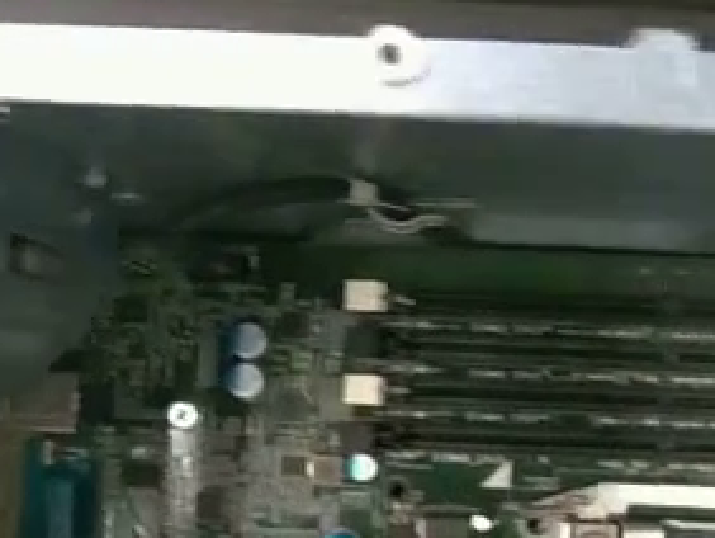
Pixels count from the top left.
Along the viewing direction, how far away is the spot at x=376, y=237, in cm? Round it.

It's roughly 22 cm from the lens.

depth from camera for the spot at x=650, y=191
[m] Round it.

Around 0.17 m.

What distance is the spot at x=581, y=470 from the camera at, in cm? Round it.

The camera is 23 cm from the spot at x=581, y=470.

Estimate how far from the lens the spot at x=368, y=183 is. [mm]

Approximately 188 mm.

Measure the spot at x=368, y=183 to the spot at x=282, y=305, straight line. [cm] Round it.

The distance is about 5 cm.

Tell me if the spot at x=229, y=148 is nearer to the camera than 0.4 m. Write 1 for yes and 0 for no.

1

